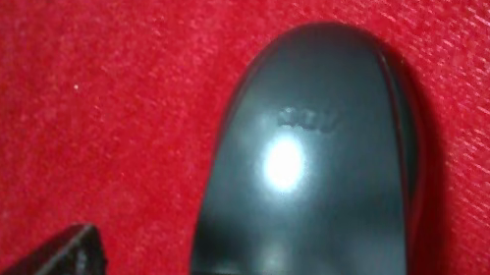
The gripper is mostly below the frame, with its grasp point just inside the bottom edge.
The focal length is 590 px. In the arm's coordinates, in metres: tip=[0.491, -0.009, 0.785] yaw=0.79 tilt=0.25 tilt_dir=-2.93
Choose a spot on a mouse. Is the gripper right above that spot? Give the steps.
Mouse: pixel (309, 192)
Spot straight below the gripper: (342, 232)
Gap right in the image ≈ -0.008 m
Gap up in the image ≈ 0.009 m
Image right, in the arm's axes = (cos(yaw), sin(yaw)) = (cos(0.79), sin(0.79)) = (0.704, 0.710)
Image up, in the arm's axes = (-sin(yaw), cos(yaw)) = (-0.710, 0.704)
Move = gap right × image right + gap up × image up = -0.008 × (0.704, 0.710) + 0.009 × (-0.710, 0.704) = (-0.012, 0.001) m
Goal = tip + move = (0.491, -0.009) + (-0.012, 0.001) = (0.479, -0.008) m
Distance to move = √((-0.012)² + 0.001²) = 0.012 m
Lined up (within 0.02 m)? 0.012 < 0.02, so yes
